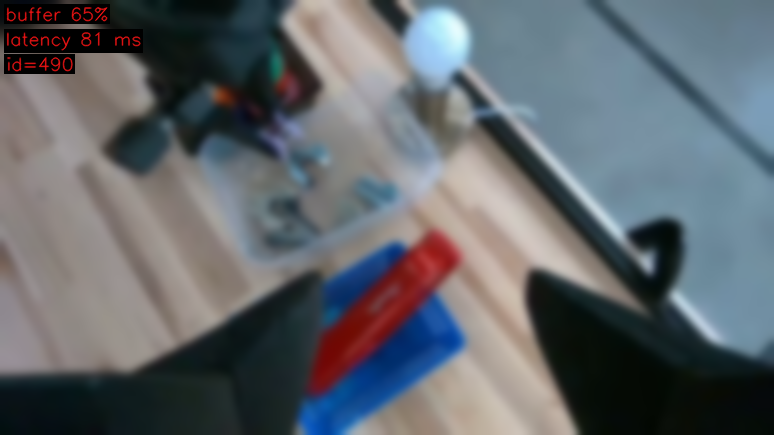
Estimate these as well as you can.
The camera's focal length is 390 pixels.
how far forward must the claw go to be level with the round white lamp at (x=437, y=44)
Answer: Looks like 26.8 centimeters.
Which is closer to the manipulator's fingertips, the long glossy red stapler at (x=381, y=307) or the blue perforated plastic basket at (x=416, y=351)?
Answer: It would be the long glossy red stapler.
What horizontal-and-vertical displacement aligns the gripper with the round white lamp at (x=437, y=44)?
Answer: The offset is 2.4 centimeters right and 7.6 centimeters up.
